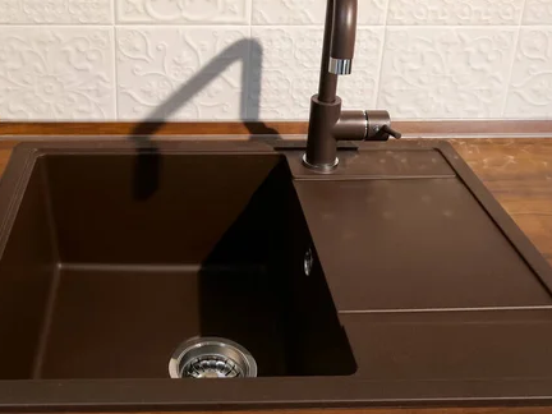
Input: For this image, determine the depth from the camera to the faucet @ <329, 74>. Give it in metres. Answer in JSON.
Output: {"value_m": 1.39}
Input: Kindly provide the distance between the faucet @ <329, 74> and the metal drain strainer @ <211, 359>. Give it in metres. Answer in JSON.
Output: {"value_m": 0.38}
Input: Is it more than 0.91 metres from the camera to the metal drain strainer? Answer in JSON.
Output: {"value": true}
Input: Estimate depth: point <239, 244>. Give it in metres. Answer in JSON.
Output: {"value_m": 1.54}
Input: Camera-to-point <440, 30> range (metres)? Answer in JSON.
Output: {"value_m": 1.55}
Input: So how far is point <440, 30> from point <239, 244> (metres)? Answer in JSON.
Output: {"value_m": 0.40}
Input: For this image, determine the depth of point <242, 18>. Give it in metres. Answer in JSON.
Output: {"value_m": 1.51}
